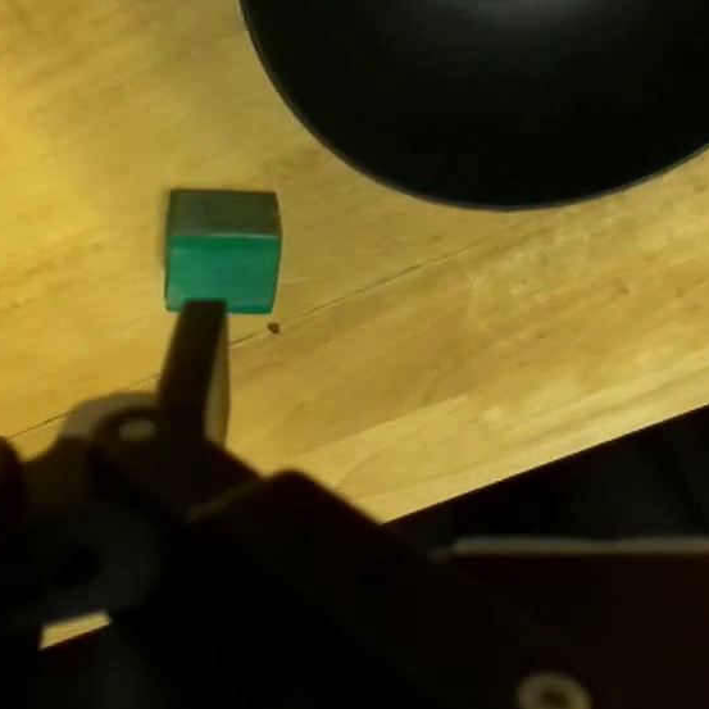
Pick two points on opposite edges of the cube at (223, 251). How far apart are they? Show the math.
Actual span ~ 4.2 cm
Edges: (164, 249), (281, 254)
Apparent span = sqrt((281 - 164)**2 + (254 - 249)**2) = 117 px
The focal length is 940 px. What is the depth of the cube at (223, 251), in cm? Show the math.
Distance = focal length * actual span / apparent span = 940 * 4.2 / 117 = 33.7 cm
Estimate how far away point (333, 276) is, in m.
0.37
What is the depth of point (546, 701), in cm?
6.8
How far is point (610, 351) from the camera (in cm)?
41.5
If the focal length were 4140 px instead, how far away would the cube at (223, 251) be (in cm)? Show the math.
Distance = focal length * actual span / apparent span = 4140 * 4.2 / 117 = 148.6 cm
